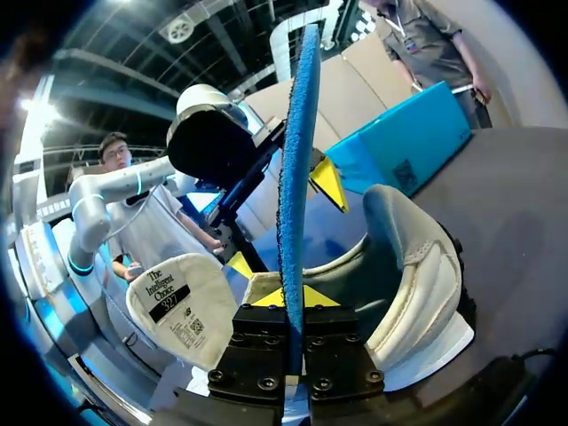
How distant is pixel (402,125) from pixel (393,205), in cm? Best guess: 26.4 cm.
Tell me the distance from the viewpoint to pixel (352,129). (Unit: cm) 197.9 cm or so.
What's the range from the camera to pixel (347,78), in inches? I'd say 70.6 in.
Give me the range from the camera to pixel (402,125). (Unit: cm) It's 25.4 cm away.
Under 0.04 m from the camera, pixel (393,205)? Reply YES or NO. NO
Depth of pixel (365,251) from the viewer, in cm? Its depth is about 10.9 cm.
